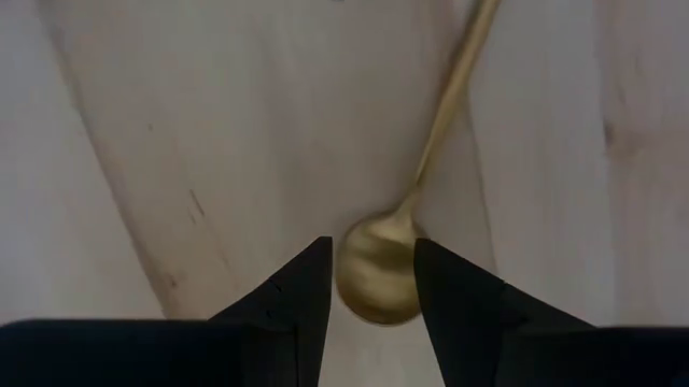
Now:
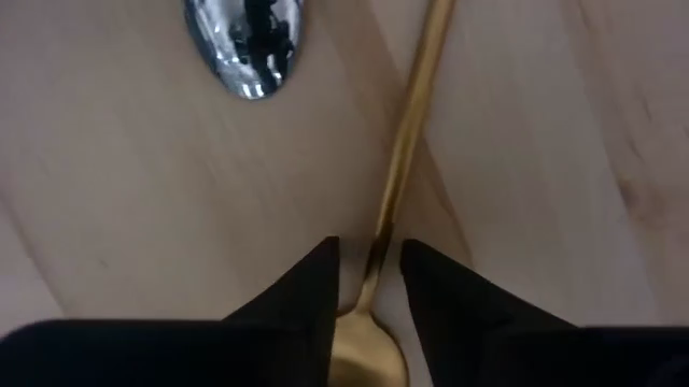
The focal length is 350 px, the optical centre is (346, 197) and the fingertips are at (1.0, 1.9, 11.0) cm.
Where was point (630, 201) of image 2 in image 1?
[610, 140]
